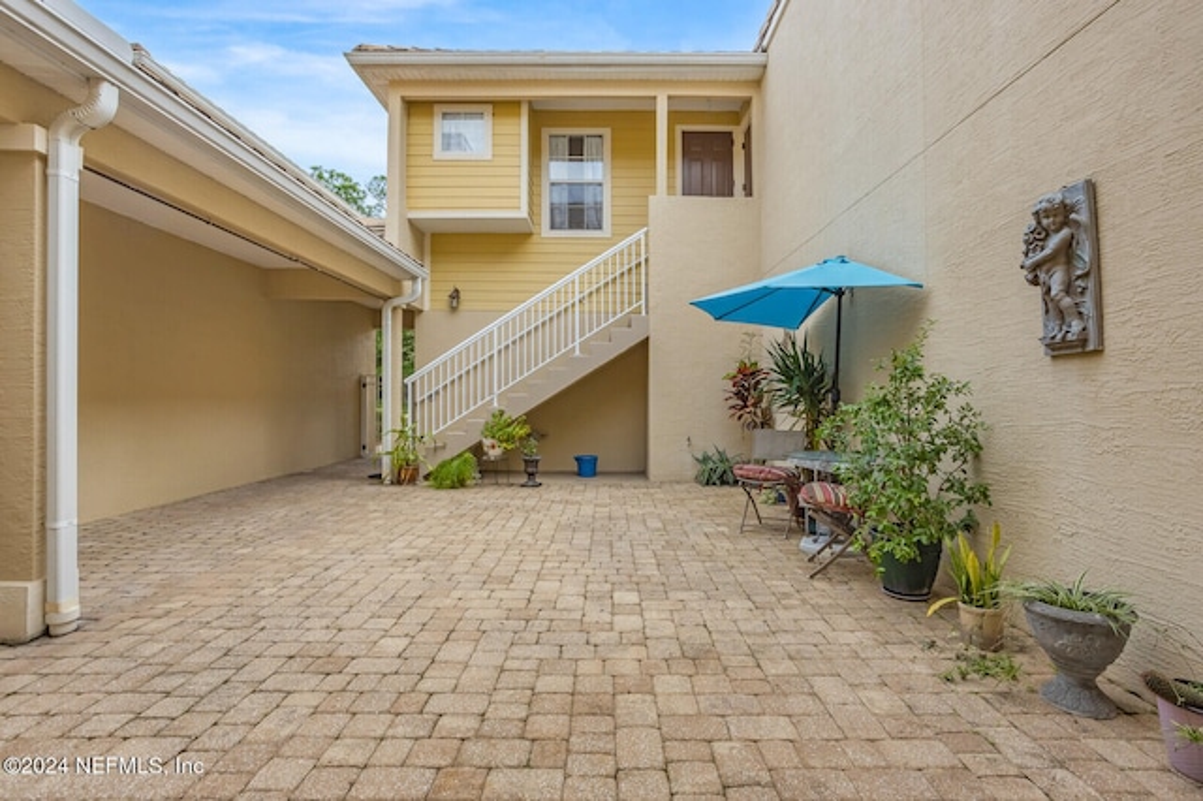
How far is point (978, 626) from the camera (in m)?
2.80
